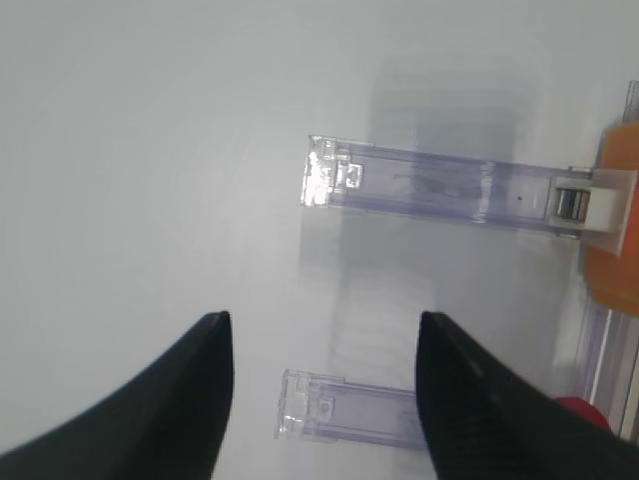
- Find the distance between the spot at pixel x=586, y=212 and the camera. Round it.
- Around 10 inches.
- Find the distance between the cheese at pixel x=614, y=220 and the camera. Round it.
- Around 9 inches.
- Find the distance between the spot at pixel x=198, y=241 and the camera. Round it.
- Around 11 inches.
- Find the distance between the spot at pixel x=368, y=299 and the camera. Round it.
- Around 11 inches.
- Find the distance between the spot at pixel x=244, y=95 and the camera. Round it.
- Around 11 inches.
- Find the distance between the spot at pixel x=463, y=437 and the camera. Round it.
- Around 3 inches.
